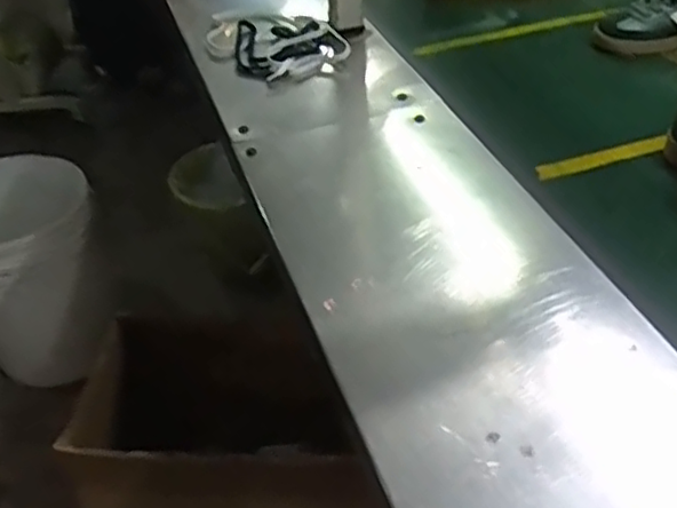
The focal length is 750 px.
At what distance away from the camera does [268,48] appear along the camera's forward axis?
105.2cm

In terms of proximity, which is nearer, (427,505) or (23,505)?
(427,505)

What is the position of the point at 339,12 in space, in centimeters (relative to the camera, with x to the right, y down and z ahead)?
(0.1, -34.2, 106.8)

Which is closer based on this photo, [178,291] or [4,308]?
[4,308]

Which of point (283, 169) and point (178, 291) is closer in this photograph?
point (283, 169)

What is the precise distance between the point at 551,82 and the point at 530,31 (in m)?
0.087

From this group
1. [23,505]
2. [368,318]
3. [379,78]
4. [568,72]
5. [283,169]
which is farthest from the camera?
[23,505]

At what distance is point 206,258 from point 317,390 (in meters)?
0.466

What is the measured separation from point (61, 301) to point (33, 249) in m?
0.129

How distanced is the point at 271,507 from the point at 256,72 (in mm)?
571

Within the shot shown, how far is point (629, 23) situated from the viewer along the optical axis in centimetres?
103.2

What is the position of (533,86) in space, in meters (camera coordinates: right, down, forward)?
(0.309, -0.265, 1.176)

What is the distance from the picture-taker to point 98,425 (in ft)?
4.211

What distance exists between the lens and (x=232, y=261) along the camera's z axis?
5.458 feet

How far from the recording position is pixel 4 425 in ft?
4.592

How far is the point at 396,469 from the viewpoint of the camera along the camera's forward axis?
0.530 m

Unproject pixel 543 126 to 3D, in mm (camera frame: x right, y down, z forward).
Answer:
(330, -205, 1192)

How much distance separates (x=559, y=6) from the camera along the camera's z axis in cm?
125.5

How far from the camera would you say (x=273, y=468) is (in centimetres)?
94.0

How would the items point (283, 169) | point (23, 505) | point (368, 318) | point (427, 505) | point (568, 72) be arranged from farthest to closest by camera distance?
1. point (23, 505)
2. point (568, 72)
3. point (283, 169)
4. point (368, 318)
5. point (427, 505)

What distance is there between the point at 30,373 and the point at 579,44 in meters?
1.173

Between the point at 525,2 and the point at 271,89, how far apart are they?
51.0 centimetres

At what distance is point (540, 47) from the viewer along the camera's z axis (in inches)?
45.43
